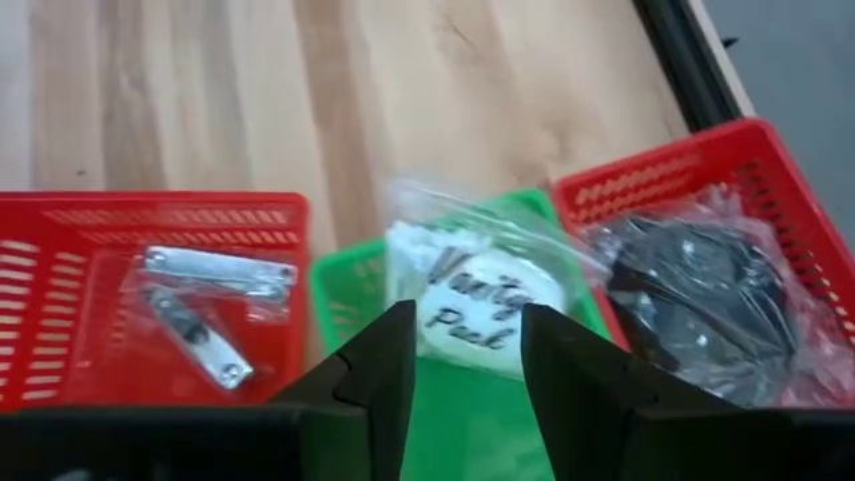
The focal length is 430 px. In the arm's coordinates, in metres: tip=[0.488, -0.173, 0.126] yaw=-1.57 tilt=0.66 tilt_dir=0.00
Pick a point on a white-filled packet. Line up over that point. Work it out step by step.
White-filled packet: pixel (466, 297)
Going straight down, the gripper lands at: (451, 343)
Error right in the picture ≈ 0.005 m
Error up in the picture ≈ 0.017 m
Picture right, in the arm's axes = (cos(yaw), sin(yaw)) = (cos(-1.57), sin(-1.57)) = (0.001, -1.000)
Picture up, in the arm's axes = (-sin(yaw), cos(yaw)) = (1.000, 0.001)
Move = error right × picture right + error up × picture up = 0.005 × (0.001, -1.000) + 0.017 × (1.000, 0.001) = (0.017, -0.005) m
Goal = tip + move = (0.488, -0.173) + (0.017, -0.005) = (0.505, -0.178) m
Distance to move = √(0.017² + (-0.005)²) = 0.018 m
Lined up to begin with (within 0.02 m)? 0.018 < 0.02, so yes
